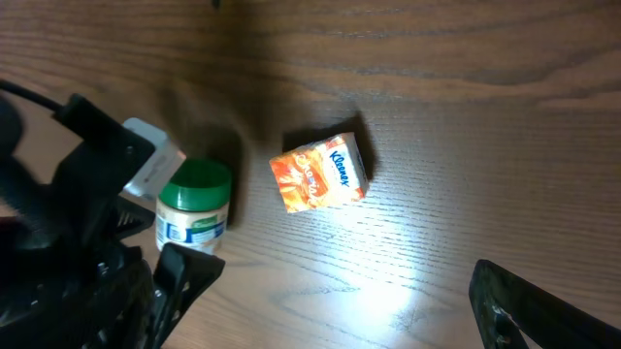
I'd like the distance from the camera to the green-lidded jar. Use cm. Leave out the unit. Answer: 28.0
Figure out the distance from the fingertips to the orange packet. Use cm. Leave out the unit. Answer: 15.9
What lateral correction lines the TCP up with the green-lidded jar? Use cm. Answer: 10.1 to the left
